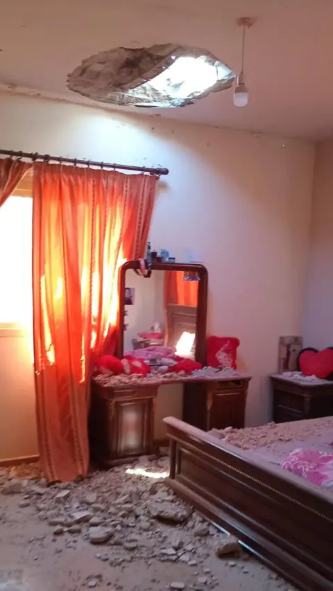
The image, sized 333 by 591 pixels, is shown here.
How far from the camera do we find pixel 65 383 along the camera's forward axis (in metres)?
3.56

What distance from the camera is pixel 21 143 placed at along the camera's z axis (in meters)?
3.58

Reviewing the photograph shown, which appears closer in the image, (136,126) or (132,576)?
(132,576)

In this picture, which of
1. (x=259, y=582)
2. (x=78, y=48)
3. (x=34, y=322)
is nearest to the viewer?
(x=259, y=582)

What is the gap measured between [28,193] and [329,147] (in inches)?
102

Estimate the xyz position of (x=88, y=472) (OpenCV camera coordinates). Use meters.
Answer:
(-0.50, 1.14, 3.52)

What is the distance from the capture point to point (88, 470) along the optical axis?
11.6ft

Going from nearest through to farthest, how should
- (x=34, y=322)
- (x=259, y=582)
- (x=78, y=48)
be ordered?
(x=259, y=582) < (x=78, y=48) < (x=34, y=322)

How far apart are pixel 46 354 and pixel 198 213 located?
1633mm

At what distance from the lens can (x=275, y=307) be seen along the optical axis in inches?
184

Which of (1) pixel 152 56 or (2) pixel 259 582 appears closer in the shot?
(2) pixel 259 582

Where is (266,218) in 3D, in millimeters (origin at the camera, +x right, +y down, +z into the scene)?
(835, -646, 4578)

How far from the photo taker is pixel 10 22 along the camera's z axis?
8.64 feet

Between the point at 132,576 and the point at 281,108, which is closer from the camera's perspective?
the point at 132,576

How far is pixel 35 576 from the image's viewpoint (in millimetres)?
2344

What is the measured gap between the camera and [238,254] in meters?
4.46

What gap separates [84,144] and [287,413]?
2.64 meters

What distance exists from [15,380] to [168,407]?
1.22 meters

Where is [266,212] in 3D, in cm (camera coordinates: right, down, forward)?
(84, -70, 458)

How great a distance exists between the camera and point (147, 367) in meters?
3.86

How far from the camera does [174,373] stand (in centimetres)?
391

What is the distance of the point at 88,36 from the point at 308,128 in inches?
86.0

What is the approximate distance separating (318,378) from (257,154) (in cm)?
190
